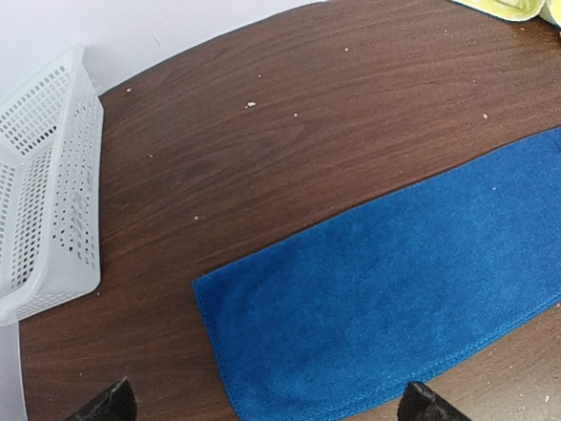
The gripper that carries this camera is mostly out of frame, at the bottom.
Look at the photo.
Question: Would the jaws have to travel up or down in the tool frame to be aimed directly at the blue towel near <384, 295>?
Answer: Down.

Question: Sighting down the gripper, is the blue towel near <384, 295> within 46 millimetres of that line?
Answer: Nope.

